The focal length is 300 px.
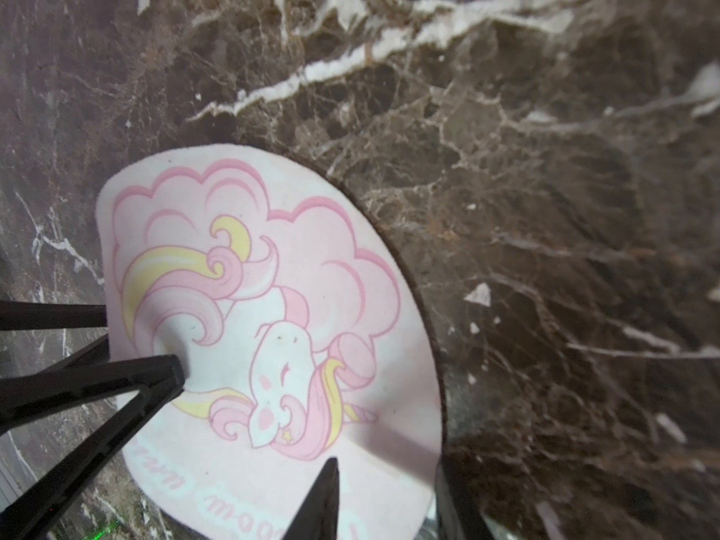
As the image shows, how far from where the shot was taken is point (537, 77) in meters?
0.07

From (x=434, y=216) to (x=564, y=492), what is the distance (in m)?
0.08

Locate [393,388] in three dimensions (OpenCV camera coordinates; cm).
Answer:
(1.2, 3.7, 10.0)

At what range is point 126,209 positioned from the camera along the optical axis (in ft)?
0.53

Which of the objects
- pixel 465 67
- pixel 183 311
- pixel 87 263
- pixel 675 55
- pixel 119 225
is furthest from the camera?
pixel 87 263

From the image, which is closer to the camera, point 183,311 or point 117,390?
point 117,390

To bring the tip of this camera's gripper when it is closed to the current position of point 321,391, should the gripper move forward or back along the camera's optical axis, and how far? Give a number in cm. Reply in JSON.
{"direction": "forward", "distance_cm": 2.0}

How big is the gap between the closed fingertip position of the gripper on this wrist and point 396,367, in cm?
2.2

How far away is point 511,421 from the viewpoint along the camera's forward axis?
83mm

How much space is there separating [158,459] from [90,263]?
0.396ft

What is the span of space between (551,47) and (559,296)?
0.184 feet

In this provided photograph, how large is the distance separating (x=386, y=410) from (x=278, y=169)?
0.291ft

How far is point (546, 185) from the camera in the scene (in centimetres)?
7.2

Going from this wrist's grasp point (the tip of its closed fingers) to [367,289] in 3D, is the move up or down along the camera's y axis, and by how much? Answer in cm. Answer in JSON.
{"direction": "up", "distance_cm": 4.5}

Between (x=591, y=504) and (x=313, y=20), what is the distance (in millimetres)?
157

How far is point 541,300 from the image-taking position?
76 mm

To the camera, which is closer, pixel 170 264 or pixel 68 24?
pixel 170 264

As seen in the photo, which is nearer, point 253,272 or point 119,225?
point 253,272

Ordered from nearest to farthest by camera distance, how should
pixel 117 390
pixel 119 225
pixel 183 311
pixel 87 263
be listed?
1. pixel 117 390
2. pixel 183 311
3. pixel 119 225
4. pixel 87 263

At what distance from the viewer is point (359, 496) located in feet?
0.37

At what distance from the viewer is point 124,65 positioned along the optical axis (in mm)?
160

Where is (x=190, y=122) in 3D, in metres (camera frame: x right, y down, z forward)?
(-0.073, -0.060, 0.139)

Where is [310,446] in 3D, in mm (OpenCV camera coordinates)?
(-19, 64, 120)

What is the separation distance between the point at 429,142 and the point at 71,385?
135 millimetres

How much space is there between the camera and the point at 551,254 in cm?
7.4

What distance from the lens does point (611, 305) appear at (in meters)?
0.07

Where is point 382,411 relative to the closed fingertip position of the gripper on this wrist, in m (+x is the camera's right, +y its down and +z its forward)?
(-0.005, -0.006, 0.009)
